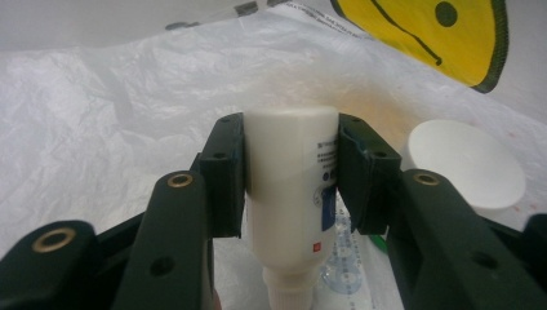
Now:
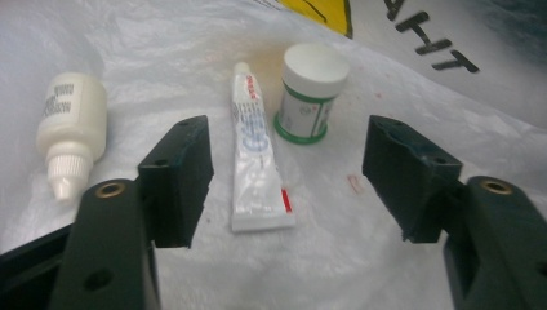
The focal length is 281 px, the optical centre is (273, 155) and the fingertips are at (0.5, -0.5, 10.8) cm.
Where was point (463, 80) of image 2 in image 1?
out of view
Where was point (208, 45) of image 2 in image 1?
[266, 88]
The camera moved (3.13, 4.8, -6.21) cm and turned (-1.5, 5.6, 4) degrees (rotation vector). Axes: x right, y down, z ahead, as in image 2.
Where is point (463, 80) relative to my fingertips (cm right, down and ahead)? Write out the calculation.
Same point in image 1: out of view, so can't triangulate
Estimated depth ≈ 15.9 cm
Right of the camera ≈ 10.9 cm
Down from the camera ≈ -4.3 cm
From the fingertips = (right, down, depth) − fingertips = (10.9, -4.3, 15.9) − (0.5, -0.5, 10.8) = (10.4, -3.8, 5.1) cm
If I closed now, would that point be between the fingertips? no
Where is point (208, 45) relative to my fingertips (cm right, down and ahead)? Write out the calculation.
Same point in image 1: (266, 88)
Lens distortion: small
Without the rotation = (266, 88) rotated by (1.5, -5.6, -4) degrees = (233, 81)
Parallax in y = 81 − 45 = 36 px
Pixels from centre = 81 − 155 = -74 px
Depth = (focal length × move down − pixels from centre × move ahead) ÷ parallax = (281 × 4.8 − (-74) × (-6.21)) ÷ 36 = (1348.8 − 459.54) ÷ 36 = 889.26 ÷ 36 = 24.7 cm
Right of the camera = (x − centre x) × depth ÷ focal length = (208 − 273) × 24.7 ÷ 281 = -5.7 cm
Down from the camera = (y − centre y) × depth ÷ focal length = (45 − 155) × 24.7 ÷ 281 = -9.7 cm
From the fingertips = (right, down, depth) − fingertips = (-5.7, -9.7, 24.7) − (0.5, -0.5, 10.8) = (-6.2, -9.2, 13.9) cm
If I closed now, would that point be between the fingertips? no
